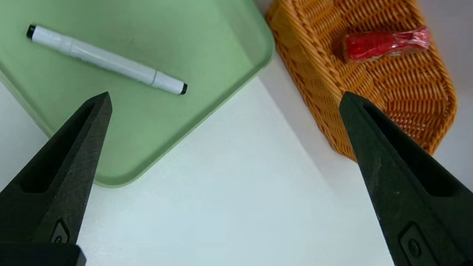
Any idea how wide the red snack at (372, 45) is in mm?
29 mm.

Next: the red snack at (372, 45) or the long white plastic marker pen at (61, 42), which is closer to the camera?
The long white plastic marker pen.

